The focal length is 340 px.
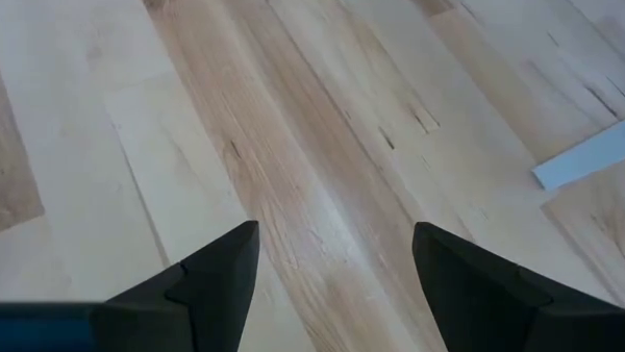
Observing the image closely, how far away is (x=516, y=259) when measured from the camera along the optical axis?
187mm

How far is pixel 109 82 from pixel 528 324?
0.714ft

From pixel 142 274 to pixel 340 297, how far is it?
95mm

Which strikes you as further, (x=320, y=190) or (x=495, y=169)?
(x=495, y=169)

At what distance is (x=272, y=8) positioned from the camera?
0.229 m

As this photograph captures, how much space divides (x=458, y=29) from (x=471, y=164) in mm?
108

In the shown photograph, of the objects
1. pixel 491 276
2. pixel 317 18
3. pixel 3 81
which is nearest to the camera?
pixel 491 276

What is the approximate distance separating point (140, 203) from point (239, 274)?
0.110 metres

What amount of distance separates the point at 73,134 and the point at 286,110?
0.381ft

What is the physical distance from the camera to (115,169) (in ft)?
0.568

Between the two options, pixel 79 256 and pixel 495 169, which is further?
pixel 495 169

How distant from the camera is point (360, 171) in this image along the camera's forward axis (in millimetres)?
193

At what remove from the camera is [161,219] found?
167mm

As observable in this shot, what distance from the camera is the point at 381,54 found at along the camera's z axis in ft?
0.745

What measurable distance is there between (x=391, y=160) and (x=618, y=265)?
142 millimetres

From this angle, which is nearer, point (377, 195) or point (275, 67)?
point (377, 195)

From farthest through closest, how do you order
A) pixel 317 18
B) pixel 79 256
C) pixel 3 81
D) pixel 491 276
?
pixel 317 18 → pixel 3 81 → pixel 79 256 → pixel 491 276

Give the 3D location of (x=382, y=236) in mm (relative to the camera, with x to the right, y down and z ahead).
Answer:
(37, 32, 180)

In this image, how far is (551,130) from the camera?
22.4 centimetres

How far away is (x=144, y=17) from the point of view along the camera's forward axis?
0.692ft

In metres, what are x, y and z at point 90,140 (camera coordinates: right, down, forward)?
(-0.119, -0.019, 0.177)

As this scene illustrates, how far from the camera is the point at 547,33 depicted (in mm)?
258

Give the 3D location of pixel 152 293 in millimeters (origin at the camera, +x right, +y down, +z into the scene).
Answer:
(-29, 21, 61)
